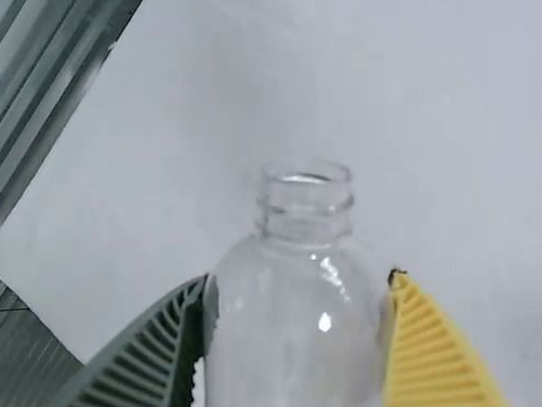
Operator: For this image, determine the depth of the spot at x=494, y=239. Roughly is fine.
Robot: Approximately 278 mm.
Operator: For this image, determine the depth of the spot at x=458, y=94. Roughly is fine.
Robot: Approximately 297 mm.
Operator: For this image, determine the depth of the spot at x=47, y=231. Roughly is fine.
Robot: Approximately 387 mm.
